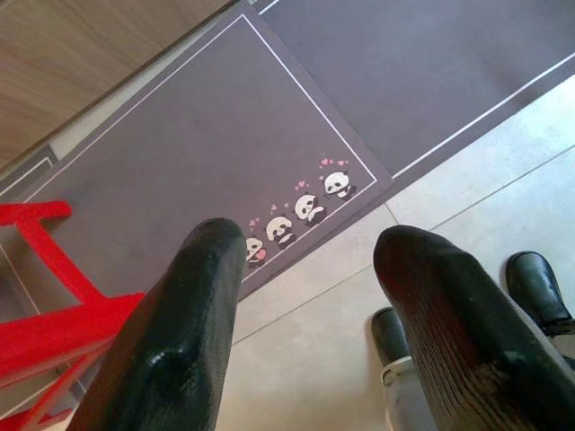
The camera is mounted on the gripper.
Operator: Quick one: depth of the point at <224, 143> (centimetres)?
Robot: 68.8 cm
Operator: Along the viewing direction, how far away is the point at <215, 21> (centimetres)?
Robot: 69.9 cm
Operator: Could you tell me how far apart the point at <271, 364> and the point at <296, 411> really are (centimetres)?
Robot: 9.4 cm
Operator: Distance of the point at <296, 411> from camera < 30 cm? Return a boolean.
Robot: false
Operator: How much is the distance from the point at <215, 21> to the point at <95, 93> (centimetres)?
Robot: 27.1 cm
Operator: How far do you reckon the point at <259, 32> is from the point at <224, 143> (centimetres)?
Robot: 21.8 cm
